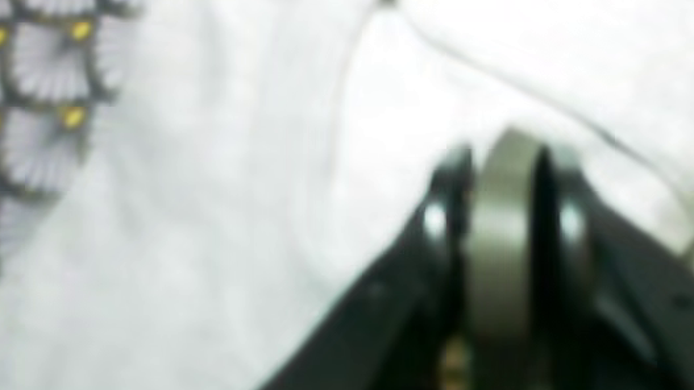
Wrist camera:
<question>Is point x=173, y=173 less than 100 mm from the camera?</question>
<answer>no</answer>
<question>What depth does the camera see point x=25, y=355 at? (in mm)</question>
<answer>219 mm</answer>
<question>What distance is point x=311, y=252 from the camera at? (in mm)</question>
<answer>188 mm</answer>
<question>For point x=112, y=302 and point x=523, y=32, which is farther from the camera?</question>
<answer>point x=112, y=302</answer>
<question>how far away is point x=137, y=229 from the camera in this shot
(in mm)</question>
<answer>213 mm</answer>
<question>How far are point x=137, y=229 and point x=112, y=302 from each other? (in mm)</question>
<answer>20 mm</answer>
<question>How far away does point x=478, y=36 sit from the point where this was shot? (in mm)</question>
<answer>182 mm</answer>
